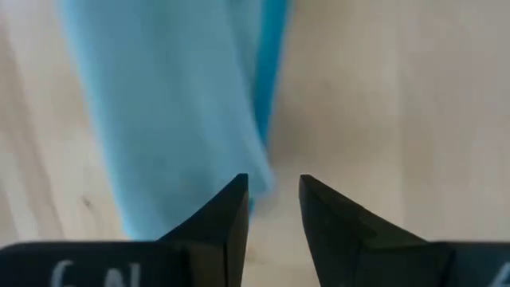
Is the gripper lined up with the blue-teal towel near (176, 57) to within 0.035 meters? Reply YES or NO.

NO

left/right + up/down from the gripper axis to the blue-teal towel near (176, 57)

left 0.055 meters, then up 0.051 meters

